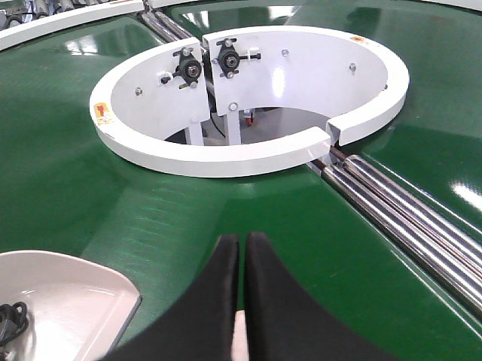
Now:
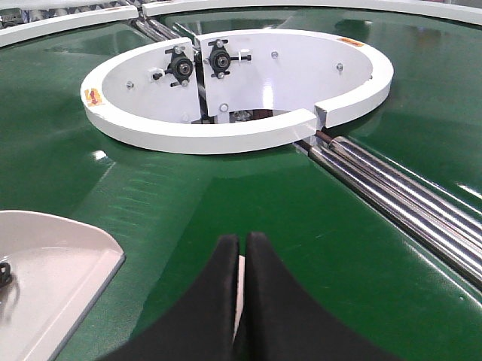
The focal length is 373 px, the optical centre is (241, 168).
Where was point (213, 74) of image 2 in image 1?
[222, 74]
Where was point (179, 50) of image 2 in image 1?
[187, 52]
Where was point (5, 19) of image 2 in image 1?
[9, 13]
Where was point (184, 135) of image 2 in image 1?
[195, 159]
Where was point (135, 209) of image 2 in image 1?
[149, 242]
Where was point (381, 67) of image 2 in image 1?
[396, 73]
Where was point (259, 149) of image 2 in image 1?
[271, 171]
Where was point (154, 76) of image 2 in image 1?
[162, 80]
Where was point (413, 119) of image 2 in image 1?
[430, 133]
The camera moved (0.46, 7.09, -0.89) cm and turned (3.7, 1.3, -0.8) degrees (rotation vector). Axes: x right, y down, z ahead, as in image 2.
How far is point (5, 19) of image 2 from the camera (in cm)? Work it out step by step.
Same point in image 1: (9, 13)
Lens distortion: small
With the camera's turn undone = (9, 13) rotated by (-3.7, -1.3, 0.8) degrees = (5, 35)
Parallax in y = 35 - 19 = 16 px
Pixels from centre = 35 - 168 = -133 px
Depth = (focal length * move down - pixels from centre * move ahead) / parallax = (373 * 7.09 - (-133) * (-0.89)) / 16 = (2644.57 - 118.37) / 16 = 2526.2 / 16 = 157.9 cm
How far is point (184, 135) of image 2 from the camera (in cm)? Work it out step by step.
Same point in image 1: (195, 159)
Lens distortion: small
With the camera's turn undone = (195, 159) rotated by (-3.7, -1.3, 0.8) degrees = (186, 182)
Parallax in y = 182 - 135 = 47 px
Pixels from centre = 182 - 168 = 14 px
Depth = (focal length * move down - pixels from centre * move ahead) / parallax = (373 * 7.09 - 14 * (-0.89)) / 47 = (2644.57 - (-12.46)) / 47 = 2657.03 / 47 = 56.5 cm
